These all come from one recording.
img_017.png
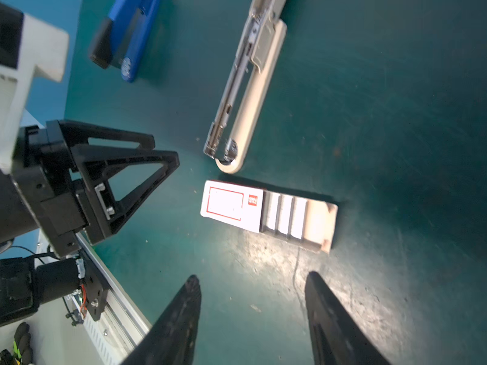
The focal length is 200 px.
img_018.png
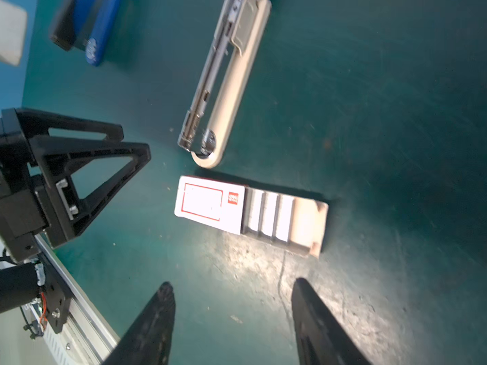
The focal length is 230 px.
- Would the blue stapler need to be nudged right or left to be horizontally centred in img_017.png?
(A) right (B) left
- (A)
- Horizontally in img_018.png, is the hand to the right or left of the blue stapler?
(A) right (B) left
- (A)
